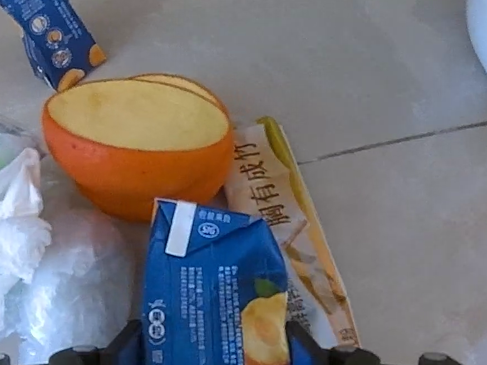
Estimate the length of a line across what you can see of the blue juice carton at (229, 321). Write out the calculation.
Real span ≈ 4.8 cm
Opposite edges: (142, 322), (284, 321)
Apparent span = √((284 − 142)² + (322 − 321)²) = 142 px
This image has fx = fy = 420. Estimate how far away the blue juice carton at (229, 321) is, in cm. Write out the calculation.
Distance = focal length × real span ÷ apparent span = 420 × 4.8 ÷ 142 = 14.2 cm
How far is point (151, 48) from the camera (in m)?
0.254
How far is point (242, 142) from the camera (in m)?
0.212
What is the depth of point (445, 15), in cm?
26.3
